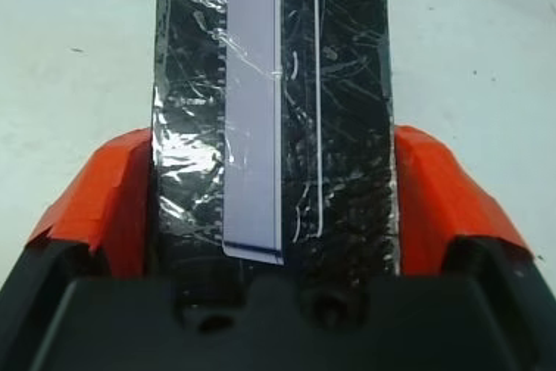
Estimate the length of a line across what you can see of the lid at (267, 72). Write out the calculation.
Actual span: about 6.0 cm
Endpoints: (153, 72), (390, 72)
Span in pixels = 390 - 153 = 237 px
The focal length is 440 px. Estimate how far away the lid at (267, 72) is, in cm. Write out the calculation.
Distance from the camera = focal length * actual span / span in pixels = 440 * 6.0 / 237 = 11.1 cm
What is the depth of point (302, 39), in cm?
11.3
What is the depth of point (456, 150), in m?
0.187
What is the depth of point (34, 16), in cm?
17.3
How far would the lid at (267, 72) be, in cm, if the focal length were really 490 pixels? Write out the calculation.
Distance from the camera = focal length * actual span / span in pixels = 490 * 6.0 / 237 = 12.4 cm
